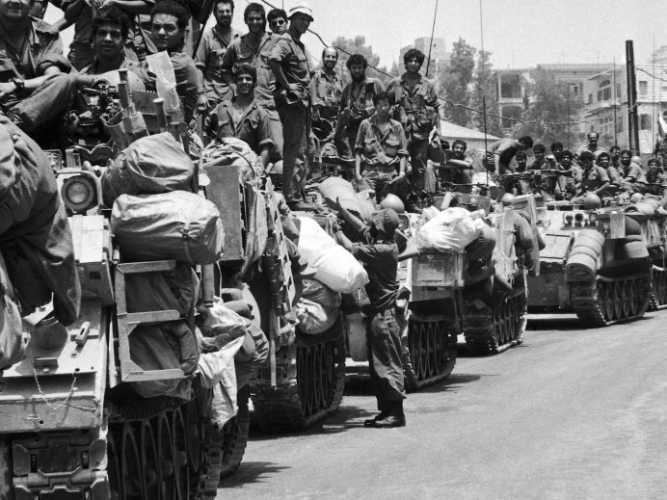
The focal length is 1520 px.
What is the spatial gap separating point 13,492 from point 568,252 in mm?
20285

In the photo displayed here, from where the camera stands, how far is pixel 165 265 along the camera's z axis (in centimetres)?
747

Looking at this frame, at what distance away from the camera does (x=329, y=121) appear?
1934 cm

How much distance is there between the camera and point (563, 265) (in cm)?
2628

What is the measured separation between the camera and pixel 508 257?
71.4ft

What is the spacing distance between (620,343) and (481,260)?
3871mm

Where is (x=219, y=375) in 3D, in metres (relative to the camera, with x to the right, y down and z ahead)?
(-0.65, 0.71, 8.69)

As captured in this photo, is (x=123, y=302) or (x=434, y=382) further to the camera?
(x=434, y=382)

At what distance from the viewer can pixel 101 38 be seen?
986cm

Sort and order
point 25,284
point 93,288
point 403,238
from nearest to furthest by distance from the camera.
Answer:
point 25,284, point 93,288, point 403,238

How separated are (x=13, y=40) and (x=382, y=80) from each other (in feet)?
37.8

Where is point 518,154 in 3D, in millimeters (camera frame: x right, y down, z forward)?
(3515, -1818, 29044)

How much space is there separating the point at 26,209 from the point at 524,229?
18.3m

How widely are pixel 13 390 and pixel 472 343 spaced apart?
15295mm

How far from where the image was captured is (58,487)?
22.7ft

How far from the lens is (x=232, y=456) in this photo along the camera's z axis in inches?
433

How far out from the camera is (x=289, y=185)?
1484 cm

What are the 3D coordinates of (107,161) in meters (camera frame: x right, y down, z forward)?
(-1.27, -0.50, 8.54)

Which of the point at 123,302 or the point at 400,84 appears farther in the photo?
the point at 400,84

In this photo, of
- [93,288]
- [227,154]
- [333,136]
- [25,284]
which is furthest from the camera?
[333,136]

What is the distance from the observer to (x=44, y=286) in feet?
18.5

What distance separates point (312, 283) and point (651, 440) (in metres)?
3.09
